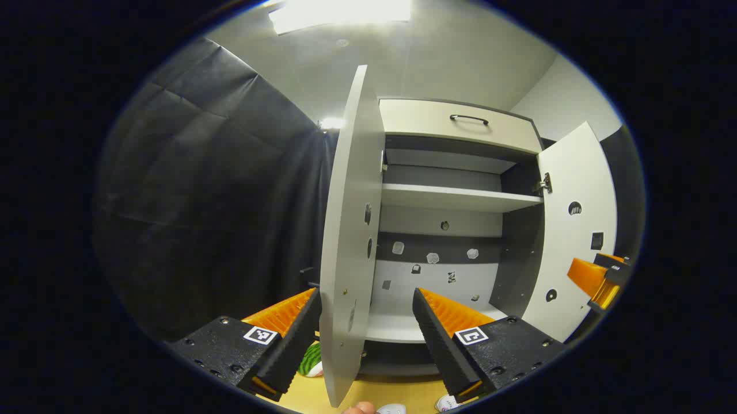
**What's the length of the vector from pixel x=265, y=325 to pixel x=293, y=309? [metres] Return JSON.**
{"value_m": 0.031}

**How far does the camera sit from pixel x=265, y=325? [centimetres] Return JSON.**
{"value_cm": 7.5}

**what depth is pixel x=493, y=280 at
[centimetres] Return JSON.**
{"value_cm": 54.2}

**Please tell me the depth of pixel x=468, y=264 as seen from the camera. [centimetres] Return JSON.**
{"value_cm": 57.9}

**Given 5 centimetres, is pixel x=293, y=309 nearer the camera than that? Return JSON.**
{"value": false}

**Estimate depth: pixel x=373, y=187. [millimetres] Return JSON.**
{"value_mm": 309}

